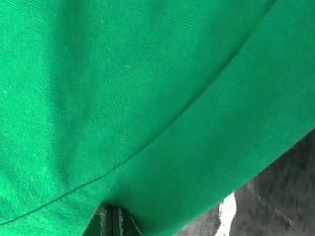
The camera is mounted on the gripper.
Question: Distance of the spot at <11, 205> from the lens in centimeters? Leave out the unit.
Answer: 14.9

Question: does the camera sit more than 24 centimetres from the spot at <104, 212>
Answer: No.

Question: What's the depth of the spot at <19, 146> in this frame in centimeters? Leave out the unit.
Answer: 13.8

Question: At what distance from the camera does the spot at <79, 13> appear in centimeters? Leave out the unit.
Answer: 11.5

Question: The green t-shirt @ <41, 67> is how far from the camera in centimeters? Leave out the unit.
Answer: 12.3

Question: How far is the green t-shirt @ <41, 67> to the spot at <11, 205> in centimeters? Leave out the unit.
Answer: 6.0

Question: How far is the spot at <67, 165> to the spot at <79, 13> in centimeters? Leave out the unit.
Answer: 5.3

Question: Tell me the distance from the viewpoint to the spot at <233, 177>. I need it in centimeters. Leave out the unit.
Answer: 12.8

